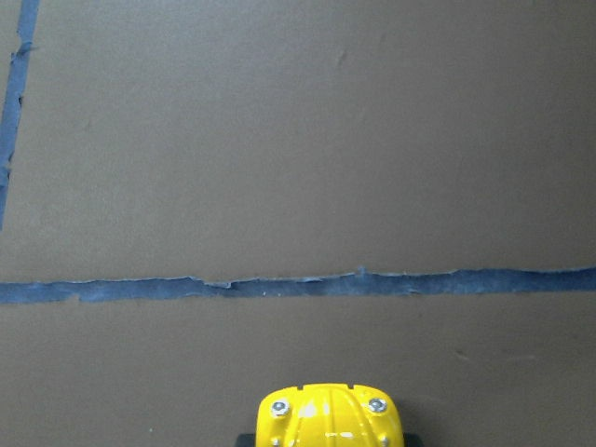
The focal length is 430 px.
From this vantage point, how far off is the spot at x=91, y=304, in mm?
About 188 millimeters.
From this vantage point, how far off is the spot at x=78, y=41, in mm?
About 223 millimeters.
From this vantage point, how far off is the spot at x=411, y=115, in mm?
About 193 millimeters.
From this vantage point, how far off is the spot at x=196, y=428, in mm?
About 170 millimeters.
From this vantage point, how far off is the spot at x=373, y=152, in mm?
About 191 millimeters.
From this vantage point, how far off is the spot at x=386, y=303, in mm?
About 174 millimeters.
